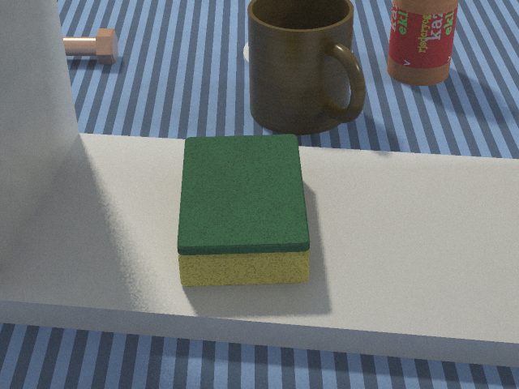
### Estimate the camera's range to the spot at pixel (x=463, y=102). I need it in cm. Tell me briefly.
About 63.1 centimetres.

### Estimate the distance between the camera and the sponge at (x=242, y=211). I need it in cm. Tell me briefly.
Estimated at 45.4 centimetres.

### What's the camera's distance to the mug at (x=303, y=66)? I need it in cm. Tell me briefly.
Around 56.5 centimetres.

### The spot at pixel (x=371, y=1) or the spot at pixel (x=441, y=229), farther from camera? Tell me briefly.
The spot at pixel (x=371, y=1), by depth.

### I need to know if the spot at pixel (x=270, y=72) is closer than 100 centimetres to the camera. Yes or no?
yes

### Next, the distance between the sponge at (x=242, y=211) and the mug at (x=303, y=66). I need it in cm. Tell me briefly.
The distance is about 15.1 centimetres.

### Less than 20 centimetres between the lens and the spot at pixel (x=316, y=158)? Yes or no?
no

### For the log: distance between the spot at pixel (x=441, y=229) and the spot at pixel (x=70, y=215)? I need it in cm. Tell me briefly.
My estimate is 21.6 centimetres.

